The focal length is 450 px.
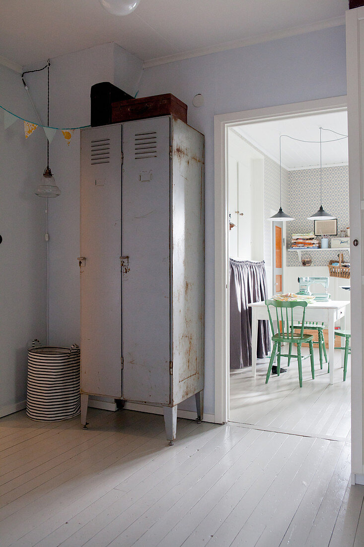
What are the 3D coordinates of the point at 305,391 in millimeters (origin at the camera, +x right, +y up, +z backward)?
(1136, -1083, -4117)

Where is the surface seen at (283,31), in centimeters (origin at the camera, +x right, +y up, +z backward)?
(68, 163, -301)

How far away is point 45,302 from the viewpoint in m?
3.76

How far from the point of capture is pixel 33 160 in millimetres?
3670

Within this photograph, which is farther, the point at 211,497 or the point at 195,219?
the point at 195,219

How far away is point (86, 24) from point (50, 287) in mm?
1996

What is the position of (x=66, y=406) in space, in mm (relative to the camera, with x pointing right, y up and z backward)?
(-847, -973, -3297)

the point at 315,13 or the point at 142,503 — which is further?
the point at 315,13

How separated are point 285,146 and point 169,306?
396cm

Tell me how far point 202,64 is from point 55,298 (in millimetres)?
2160

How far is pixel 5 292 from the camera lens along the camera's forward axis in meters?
3.42

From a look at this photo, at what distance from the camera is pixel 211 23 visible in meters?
2.95

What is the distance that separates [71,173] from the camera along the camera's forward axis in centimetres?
365

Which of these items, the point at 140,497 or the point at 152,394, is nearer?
the point at 140,497

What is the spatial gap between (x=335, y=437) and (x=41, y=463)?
1857mm

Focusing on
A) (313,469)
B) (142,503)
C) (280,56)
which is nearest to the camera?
(142,503)

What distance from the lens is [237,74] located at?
3184mm

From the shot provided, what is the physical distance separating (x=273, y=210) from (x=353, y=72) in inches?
165

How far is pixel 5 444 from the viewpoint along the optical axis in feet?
9.23

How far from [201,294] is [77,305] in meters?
1.06

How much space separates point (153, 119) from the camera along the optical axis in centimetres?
287

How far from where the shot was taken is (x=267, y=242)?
248 inches

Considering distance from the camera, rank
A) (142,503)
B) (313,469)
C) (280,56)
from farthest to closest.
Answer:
(280,56) > (313,469) > (142,503)
